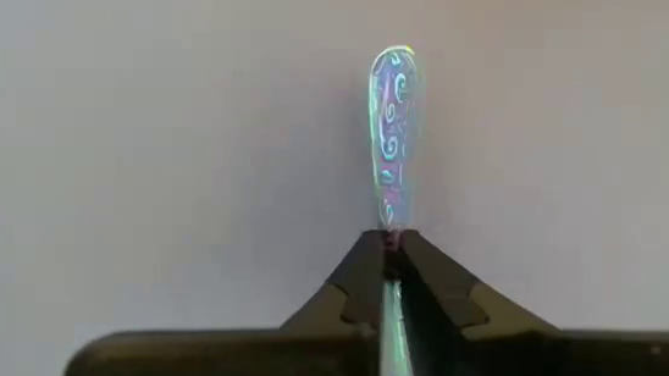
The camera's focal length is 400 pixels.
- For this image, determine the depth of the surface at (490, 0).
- 12.8 centimeters
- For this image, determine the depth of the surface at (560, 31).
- 12.8 centimeters
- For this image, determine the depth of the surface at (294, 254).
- 12.8 centimeters
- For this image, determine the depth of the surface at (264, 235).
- 12.8 centimeters
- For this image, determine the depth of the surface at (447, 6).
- 12.8 centimeters
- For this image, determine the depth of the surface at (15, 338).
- 12.7 centimeters
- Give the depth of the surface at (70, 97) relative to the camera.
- 12.6 centimeters
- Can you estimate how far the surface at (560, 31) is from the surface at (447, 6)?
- 3.9 centimeters
